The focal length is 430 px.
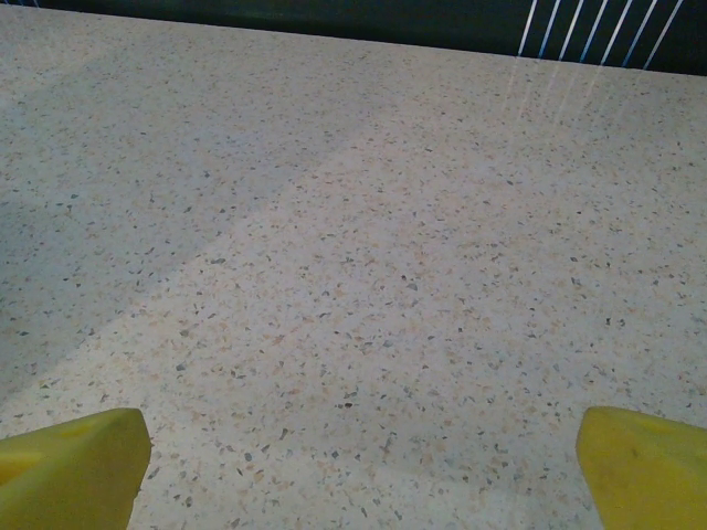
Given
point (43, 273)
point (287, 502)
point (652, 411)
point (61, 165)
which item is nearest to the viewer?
point (287, 502)

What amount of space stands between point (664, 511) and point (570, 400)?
12.0 cm

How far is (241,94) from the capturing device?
1.104 feet

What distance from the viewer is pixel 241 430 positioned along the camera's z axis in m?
0.171

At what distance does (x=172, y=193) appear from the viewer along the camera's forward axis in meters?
0.260

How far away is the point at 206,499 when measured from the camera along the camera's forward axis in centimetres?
15.5

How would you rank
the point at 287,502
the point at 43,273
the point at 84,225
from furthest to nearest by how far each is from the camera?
the point at 84,225 → the point at 43,273 → the point at 287,502

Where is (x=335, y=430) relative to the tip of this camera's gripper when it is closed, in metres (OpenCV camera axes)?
(-0.009, 0.029, 0.079)

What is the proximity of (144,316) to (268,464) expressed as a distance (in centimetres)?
9.4

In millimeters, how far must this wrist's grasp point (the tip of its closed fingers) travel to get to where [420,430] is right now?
88

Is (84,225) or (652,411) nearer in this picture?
(652,411)

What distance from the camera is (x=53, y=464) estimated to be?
2.70 inches

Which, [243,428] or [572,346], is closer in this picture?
[243,428]

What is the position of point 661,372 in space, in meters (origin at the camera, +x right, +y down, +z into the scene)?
(0.136, 0.046, 0.190)

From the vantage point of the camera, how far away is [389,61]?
0.378 metres

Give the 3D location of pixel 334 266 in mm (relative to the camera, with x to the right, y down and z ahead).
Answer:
(-11, -1, 226)

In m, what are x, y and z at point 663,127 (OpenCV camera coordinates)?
(0.230, -0.106, 0.319)

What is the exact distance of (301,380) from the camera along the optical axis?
185 mm

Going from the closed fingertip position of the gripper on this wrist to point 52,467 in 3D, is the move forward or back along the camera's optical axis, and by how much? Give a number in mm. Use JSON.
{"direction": "back", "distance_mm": 25}

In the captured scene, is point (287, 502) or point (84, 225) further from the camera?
point (84, 225)

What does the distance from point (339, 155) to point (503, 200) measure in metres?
0.109

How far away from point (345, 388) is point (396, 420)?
0.025 meters

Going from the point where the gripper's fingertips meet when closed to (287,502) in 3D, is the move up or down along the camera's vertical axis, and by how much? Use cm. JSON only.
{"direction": "down", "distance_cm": 4.9}

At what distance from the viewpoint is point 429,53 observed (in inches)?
15.31

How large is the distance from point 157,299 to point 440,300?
0.138 meters

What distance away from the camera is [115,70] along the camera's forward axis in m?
0.359

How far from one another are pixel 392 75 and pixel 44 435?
1.161ft
